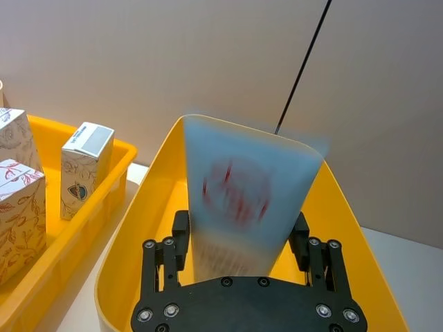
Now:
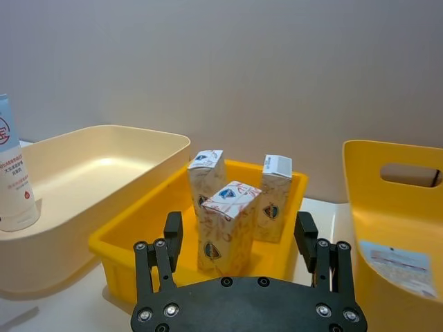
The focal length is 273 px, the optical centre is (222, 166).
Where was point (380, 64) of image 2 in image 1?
[225, 37]
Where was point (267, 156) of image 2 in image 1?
[83, 125]
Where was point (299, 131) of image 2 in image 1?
[141, 95]
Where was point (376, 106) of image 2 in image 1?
[219, 82]
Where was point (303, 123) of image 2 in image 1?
[146, 87]
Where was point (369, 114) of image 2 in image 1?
[212, 89]
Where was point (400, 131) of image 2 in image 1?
[239, 111]
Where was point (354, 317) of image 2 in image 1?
on the gripper
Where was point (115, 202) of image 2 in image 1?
out of view
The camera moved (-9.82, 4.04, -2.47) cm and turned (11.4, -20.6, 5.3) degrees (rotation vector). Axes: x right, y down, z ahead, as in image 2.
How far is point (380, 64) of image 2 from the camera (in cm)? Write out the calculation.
In image 1: (225, 37)
Lens distortion: small
Corrected for the turn = (225, 37) rotated by (-11.4, 20.6, -5.3) degrees = (314, 89)
Disparity in x = 314 - 380 = -66 px
Pixels from centre = 314 - 222 = 92 px
Depth = (focal length × move right - pixels from centre × move ahead) / disparity = (273 × (-9.82) - 92 × (-2.47)) / (-66) = (-2680.86 - (-227.24)) / (-66) = -2453.62 / (-66) = 37.2 cm
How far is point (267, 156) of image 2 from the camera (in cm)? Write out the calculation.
In image 1: (83, 125)
Lens distortion: small
Corrected for the turn = (83, 125) rotated by (-11.4, 20.6, -5.3) degrees = (192, 189)
Disparity in x = 192 - 267 = -75 px
Pixels from centre = 192 - 222 = -30 px
Depth = (focal length × move right - pixels from centre × move ahead) / disparity = (273 × (-9.82) - (-30) × (-2.47)) / (-75) = (-2680.86 - 74.1) / (-75) = -2754.96 / (-75) = 36.7 cm
